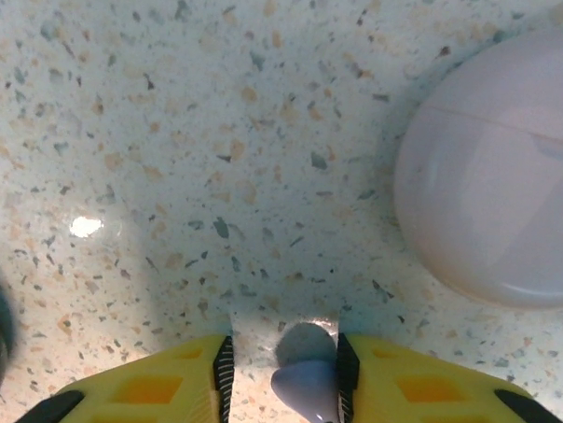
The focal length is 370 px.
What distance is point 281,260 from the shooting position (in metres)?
0.09

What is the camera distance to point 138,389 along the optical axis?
69 millimetres

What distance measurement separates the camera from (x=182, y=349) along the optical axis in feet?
0.26

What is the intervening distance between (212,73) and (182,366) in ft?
0.19

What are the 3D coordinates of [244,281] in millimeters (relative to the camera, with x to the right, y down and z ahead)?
(-9, 17, 88)

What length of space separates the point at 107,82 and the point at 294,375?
0.08 metres

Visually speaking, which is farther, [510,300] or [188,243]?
[188,243]

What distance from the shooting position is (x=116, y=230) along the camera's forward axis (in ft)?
0.28

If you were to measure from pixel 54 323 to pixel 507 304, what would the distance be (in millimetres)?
106

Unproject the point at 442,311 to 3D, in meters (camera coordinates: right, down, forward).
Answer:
(0.039, 0.024, 0.087)

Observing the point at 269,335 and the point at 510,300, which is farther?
the point at 269,335

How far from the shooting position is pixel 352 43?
0.07 meters

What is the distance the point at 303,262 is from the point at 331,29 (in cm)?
4.9

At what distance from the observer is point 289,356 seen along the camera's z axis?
0.09m

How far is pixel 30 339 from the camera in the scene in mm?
97

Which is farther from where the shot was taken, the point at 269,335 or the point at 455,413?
the point at 269,335

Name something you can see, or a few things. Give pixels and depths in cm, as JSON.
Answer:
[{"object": "pale rounded case shell", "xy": [501, 176], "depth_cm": 5.7}]

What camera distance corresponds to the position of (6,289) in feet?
0.30
